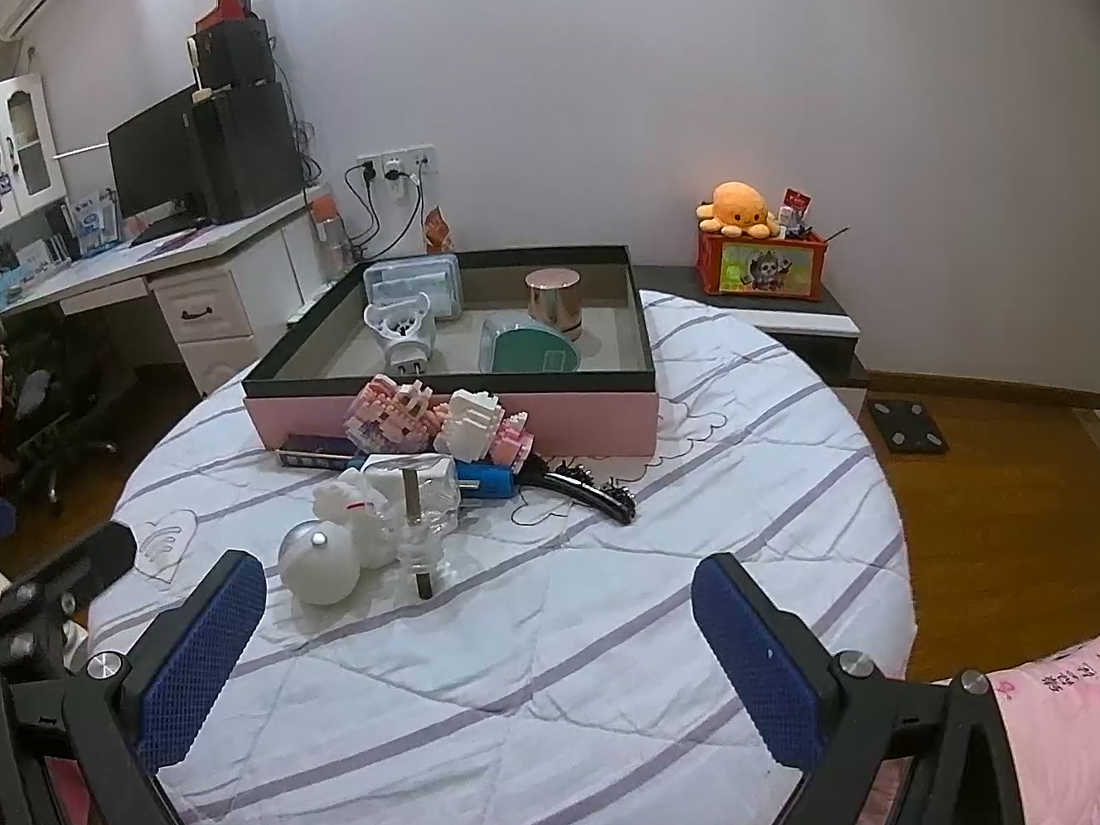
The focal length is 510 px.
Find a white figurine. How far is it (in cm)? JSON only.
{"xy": [361, 516], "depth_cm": 24.4}
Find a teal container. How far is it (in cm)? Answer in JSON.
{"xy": [531, 345], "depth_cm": 34.9}
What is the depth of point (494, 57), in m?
1.137
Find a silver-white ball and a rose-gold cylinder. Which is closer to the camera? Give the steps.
Silver-white ball: at (320, 565), depth ≈ 22.8 cm
Rose-gold cylinder: at (554, 299), depth ≈ 40.5 cm
Compare the depths: 22.8 < 40.5
Closer to the camera: silver-white ball
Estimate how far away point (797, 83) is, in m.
0.952
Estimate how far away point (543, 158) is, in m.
1.286
